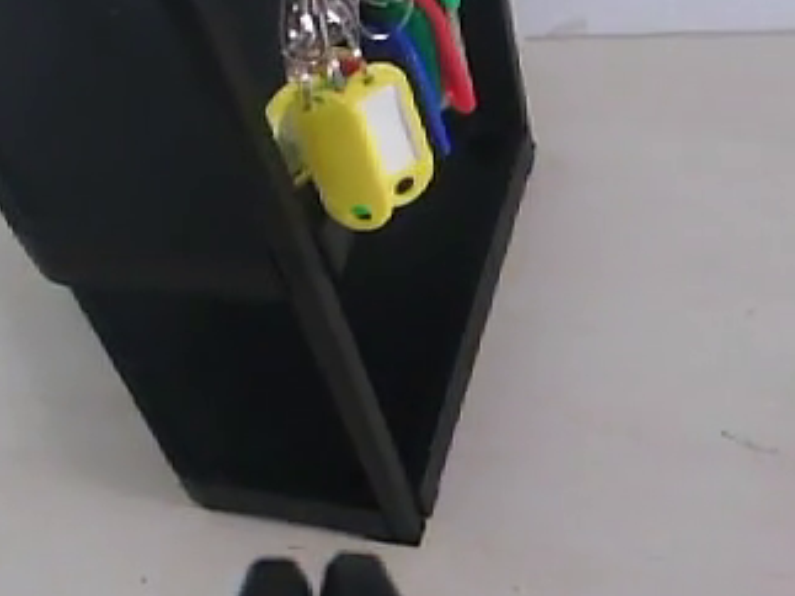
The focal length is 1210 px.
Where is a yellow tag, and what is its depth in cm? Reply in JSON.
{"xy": [363, 139], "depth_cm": 34.3}
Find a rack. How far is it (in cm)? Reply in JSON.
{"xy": [84, 13], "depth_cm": 47.6}
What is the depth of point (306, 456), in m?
0.52
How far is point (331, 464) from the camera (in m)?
0.51
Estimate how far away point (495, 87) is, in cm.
57.1
